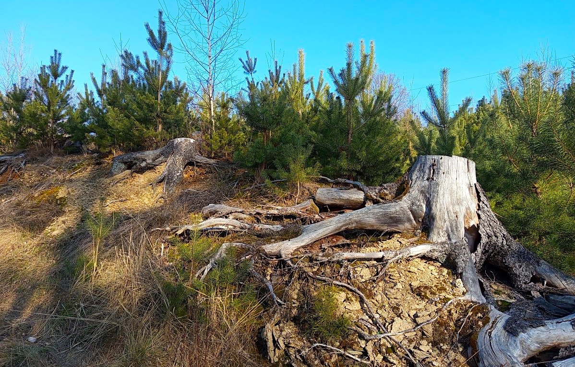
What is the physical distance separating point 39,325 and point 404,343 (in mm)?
3227

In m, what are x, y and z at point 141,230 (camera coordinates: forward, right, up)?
(3.63, -1.88, -0.61)

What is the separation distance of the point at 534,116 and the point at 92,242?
5.19 m

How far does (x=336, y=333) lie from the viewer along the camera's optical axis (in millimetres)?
2080

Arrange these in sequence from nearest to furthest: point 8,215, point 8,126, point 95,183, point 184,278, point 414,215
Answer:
point 184,278
point 414,215
point 8,215
point 95,183
point 8,126

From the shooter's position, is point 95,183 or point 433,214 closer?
point 433,214

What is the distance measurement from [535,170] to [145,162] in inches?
249

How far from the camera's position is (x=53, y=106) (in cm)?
737

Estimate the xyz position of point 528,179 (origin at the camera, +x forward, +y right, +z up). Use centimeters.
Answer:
(323, 275, 5)

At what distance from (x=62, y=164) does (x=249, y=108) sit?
5693 millimetres

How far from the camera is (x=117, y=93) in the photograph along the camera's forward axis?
6.88 meters

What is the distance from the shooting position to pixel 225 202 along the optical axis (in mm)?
4422

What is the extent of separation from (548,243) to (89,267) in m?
4.67

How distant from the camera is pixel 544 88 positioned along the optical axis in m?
3.05

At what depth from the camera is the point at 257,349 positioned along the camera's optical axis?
2203 millimetres

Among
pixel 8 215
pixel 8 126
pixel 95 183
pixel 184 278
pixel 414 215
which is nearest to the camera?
pixel 184 278

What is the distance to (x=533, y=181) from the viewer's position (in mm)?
3229

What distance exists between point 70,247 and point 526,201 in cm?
557

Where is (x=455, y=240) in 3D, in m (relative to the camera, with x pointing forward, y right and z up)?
(2.83, 1.68, -0.57)

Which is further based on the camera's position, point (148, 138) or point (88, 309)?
point (148, 138)

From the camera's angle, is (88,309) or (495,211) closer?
(88,309)

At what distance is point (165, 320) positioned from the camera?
7.80 feet

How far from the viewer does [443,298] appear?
2.41 meters
